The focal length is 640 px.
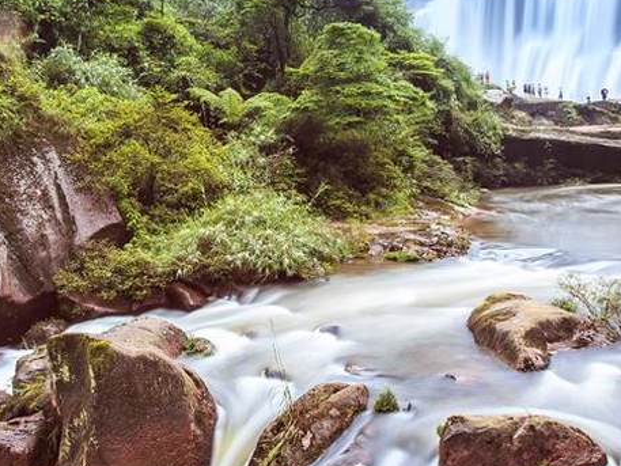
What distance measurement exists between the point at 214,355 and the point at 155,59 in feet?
29.5

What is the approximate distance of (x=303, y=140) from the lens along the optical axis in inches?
448

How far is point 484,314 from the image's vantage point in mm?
6106

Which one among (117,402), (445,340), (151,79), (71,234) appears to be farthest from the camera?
(151,79)

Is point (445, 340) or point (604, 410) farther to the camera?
point (445, 340)

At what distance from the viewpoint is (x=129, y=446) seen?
4.15 metres

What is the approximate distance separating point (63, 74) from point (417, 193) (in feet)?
23.7

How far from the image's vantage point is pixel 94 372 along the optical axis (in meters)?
4.23

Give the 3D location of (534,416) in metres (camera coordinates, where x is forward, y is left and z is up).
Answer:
(4.01, -1.29, -1.02)

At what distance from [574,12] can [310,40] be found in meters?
26.5

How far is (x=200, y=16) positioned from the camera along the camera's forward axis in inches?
653

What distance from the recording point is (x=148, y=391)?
169 inches

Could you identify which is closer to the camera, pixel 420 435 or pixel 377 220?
pixel 420 435

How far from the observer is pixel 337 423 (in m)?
4.47

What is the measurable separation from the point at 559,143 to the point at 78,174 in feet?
46.5

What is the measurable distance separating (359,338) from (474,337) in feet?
3.37

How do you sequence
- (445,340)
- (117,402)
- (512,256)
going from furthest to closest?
(512,256), (445,340), (117,402)

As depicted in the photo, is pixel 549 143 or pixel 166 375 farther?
pixel 549 143

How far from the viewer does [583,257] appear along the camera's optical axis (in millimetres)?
9031

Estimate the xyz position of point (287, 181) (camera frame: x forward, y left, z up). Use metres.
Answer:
(10.48, 0.40, 0.90)

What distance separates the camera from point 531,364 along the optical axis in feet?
16.9

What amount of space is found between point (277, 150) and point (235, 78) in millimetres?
3930

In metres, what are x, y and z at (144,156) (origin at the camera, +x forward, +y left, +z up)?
(8.27, 2.19, 1.03)
